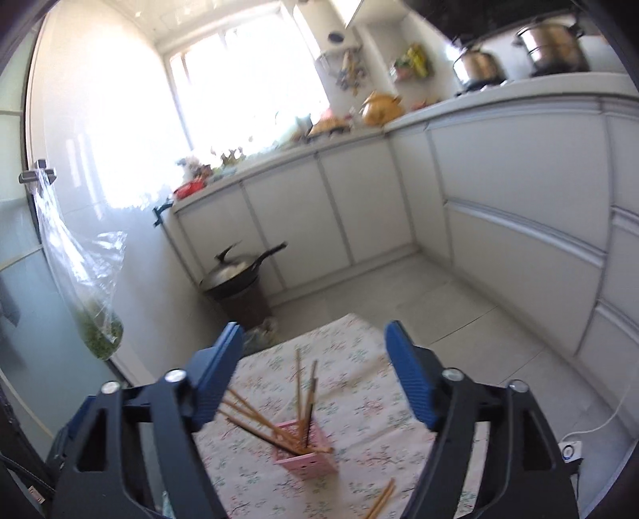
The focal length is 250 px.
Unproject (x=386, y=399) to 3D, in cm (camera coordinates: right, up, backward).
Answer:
(13.7, -26.2, -41.3)

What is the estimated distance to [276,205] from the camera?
1.224 m

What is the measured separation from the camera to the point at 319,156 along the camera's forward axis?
45.69 inches

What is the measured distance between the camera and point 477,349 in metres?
0.677

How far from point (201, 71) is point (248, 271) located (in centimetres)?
177.4

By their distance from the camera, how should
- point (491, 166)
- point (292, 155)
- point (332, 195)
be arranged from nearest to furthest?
1. point (491, 166)
2. point (292, 155)
3. point (332, 195)

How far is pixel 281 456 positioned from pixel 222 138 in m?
1.927

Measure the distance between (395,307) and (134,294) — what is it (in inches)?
42.40

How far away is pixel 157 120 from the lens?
1.130m

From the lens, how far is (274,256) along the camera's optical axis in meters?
1.321

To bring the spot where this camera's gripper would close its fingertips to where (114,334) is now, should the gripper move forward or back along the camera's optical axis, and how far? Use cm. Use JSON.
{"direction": "forward", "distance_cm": 18.0}

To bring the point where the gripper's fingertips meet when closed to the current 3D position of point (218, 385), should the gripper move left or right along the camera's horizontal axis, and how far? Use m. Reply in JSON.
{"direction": "left", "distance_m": 0.040}

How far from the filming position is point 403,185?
125.4 centimetres

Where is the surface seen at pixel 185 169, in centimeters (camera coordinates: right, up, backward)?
(-91.2, 66.9, -146.7)

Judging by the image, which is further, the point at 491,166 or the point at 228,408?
the point at 491,166

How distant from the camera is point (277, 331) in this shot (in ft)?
4.013

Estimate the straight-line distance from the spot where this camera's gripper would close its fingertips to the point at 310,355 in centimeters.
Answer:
50.8

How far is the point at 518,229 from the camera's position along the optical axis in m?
0.538

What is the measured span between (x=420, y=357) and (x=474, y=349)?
832mm

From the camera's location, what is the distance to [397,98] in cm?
102.3

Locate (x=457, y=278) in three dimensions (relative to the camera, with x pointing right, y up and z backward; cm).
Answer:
(69.9, -7.0, -106.7)

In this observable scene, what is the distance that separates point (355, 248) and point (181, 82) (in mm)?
1959

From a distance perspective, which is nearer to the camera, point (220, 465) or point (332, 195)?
point (220, 465)

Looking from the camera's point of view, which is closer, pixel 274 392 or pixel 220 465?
pixel 220 465

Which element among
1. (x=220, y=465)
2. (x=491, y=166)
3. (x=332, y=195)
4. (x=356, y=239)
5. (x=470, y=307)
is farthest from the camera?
(x=356, y=239)

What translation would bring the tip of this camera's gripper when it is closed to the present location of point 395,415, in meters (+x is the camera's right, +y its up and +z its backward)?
(0.144, -0.238, -0.239)

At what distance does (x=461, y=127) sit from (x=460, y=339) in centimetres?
73.5
